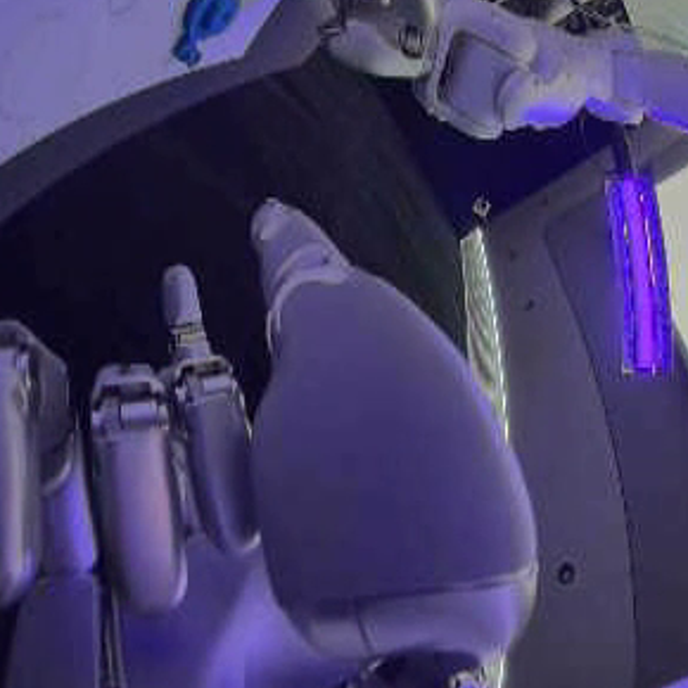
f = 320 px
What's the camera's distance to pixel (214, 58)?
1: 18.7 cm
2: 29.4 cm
2

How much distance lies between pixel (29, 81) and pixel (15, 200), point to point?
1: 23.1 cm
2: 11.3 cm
2

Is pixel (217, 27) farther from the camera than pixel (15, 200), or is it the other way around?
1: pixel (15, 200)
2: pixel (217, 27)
2

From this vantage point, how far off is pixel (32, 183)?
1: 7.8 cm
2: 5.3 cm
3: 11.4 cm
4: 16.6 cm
4

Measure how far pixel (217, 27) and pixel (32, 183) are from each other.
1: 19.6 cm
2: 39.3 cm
1

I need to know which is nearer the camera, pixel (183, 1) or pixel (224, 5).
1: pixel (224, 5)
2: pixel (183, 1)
2

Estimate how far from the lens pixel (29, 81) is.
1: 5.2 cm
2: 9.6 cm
2

